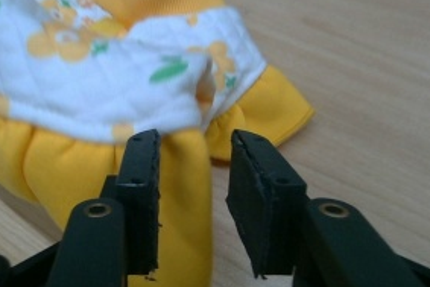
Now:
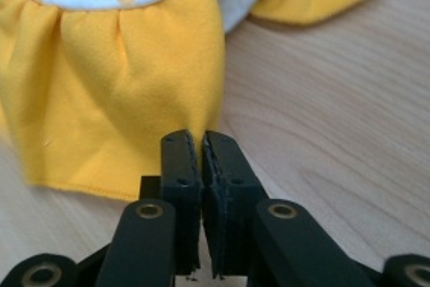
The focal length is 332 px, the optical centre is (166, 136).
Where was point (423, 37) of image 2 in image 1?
hidden
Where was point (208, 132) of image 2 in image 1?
on the gripper
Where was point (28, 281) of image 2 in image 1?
on the gripper
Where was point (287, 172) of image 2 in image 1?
out of view
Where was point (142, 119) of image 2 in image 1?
out of view
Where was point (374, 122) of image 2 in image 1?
out of view
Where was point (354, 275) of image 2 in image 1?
on the gripper
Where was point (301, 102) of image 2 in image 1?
out of view
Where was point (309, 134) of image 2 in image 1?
out of view
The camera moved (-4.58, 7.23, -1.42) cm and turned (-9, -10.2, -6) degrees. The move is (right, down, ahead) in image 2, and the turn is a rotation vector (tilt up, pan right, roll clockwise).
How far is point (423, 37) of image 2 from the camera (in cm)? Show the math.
Same point in image 1: hidden, so can't triangulate
Depth by eye ≈ 14.4 cm
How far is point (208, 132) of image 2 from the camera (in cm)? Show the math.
Same point in image 1: it moves with the camera, so can't triangulate
Depth by eye ≈ 10.2 cm
